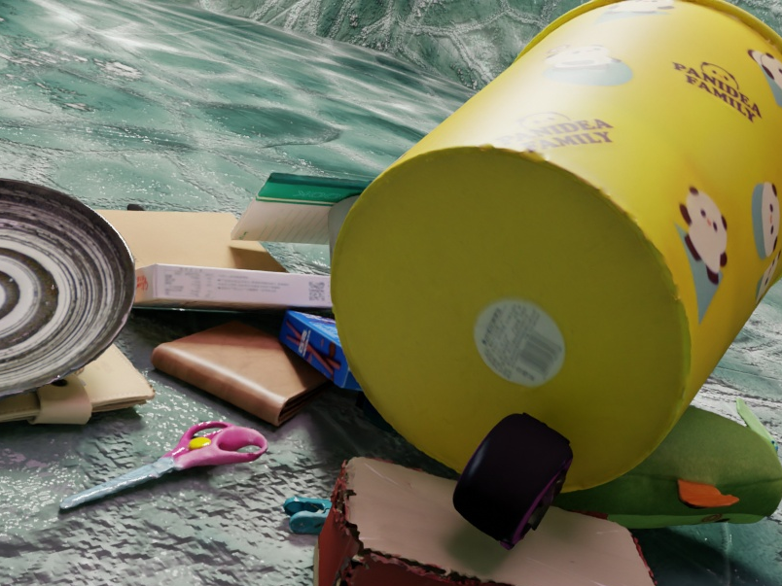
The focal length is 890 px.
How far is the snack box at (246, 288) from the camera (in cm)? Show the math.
Opposite edges: (135, 284), (330, 289)
Actual size ≈ 14.9 cm
Size in pixels = √((330 - 135)² + (289 - 284)²) = 195 px
Distance = focal length · actual size / size in pixels = 890 · 14.9 / 195 = 68.0 cm
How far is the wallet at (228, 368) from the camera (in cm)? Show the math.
Opposite edges: (161, 344), (299, 410)
Actual size ≈ 10.9 cm
Size in pixels = √((299 - 161)² + (410 - 344)²) = 153 px
Distance = focal length · actual size / size in pixels = 890 · 10.9 / 153 = 63.4 cm
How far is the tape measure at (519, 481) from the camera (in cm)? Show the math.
Opposite edges: (547, 425), (478, 529)
Actual size ≈ 5.7 cm
Size in pixels = √((547 - 478)² + (529 - 425)²) = 125 px
Distance = focal length · actual size / size in pixels = 890 · 5.7 / 125 = 40.6 cm
